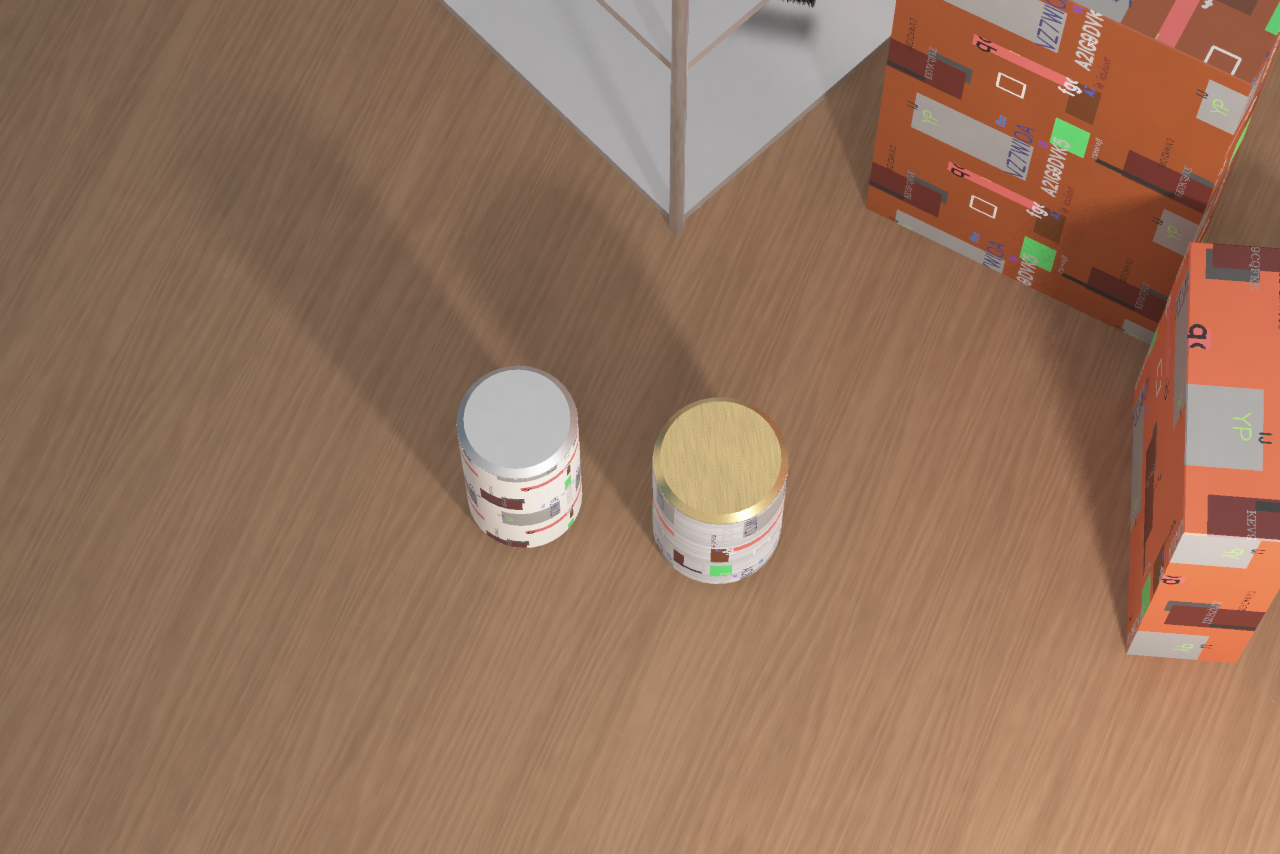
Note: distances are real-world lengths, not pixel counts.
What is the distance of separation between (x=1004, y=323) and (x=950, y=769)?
27.5 centimetres

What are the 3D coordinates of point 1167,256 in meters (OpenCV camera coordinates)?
(0.293, -0.095, 1.747)

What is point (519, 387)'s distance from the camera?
5.623 ft

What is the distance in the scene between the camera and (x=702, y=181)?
188.5cm

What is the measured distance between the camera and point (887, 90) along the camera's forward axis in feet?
5.72

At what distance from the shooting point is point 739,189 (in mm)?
1892

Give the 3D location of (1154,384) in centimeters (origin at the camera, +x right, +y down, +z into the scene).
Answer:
(28.7, -2.4, 175.3)

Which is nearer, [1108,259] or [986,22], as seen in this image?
[986,22]

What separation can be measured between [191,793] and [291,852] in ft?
0.22

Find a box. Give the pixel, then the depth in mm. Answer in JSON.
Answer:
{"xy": [1208, 460], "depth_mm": 1608}

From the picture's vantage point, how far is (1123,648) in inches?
70.31

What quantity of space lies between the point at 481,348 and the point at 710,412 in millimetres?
192

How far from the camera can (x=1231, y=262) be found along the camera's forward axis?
1.65 meters

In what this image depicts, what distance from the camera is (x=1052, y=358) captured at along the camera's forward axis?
185.1 centimetres

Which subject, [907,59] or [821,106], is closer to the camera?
[907,59]

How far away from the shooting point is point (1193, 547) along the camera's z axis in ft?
5.29

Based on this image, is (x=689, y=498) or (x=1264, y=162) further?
(x=1264, y=162)

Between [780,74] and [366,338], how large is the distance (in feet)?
0.98
